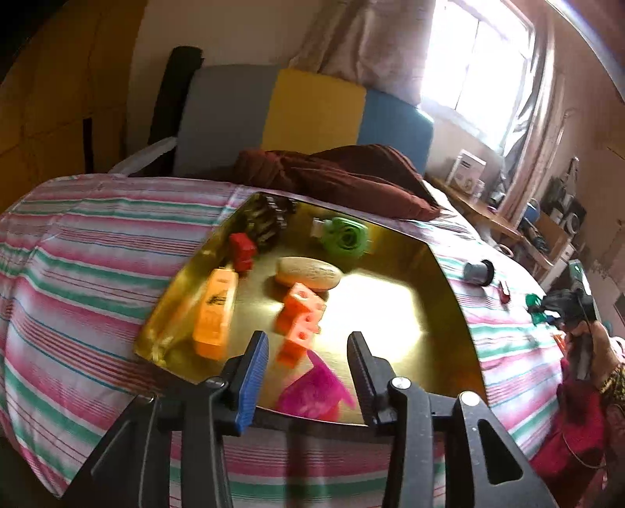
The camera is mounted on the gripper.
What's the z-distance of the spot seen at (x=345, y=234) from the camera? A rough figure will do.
31 cm
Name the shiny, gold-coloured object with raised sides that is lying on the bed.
a tray
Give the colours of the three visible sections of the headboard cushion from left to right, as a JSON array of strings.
["grey", "yellow", "blue"]
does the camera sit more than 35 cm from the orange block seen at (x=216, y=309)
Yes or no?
No
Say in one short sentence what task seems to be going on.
Small toys and other objects seem to be getting picked up from or placed into a tray on a bed using grippers.
